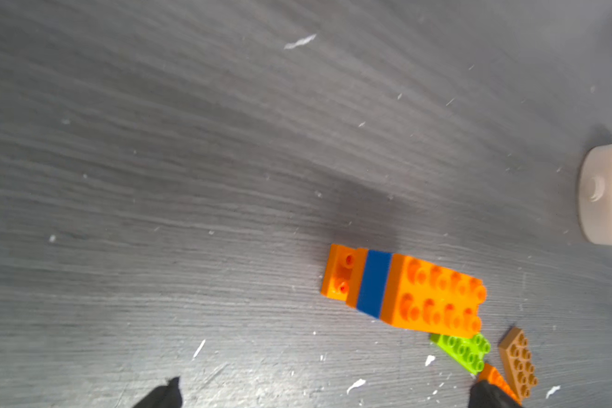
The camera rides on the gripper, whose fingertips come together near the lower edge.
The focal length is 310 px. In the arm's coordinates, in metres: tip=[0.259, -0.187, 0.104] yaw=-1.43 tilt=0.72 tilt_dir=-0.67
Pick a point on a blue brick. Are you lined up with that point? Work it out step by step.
Blue brick: at (372, 289)
Going straight down, the gripper lands at: (229, 328)
Gap right in the picture: about 0.059 m
Gap up in the picture: about 0.022 m
Picture right, in the arm's axes = (cos(yaw), sin(yaw)) = (cos(-1.43), sin(-1.43)) = (0.140, -0.990)
Picture up, in the arm's axes = (-sin(yaw), cos(yaw)) = (0.990, 0.140)
Move = gap right * picture right + gap up * picture up = 0.059 * (0.140, -0.990) + 0.022 * (0.990, 0.140) = (0.030, -0.055) m
New position = tip + move = (0.259, -0.187) + (0.030, -0.055) = (0.289, -0.242) m
Distance to move = sqrt(0.030^2 + (-0.055)^2) = 0.063 m
Lined up (within 0.02 m)? 0.063 >= 0.02, so no
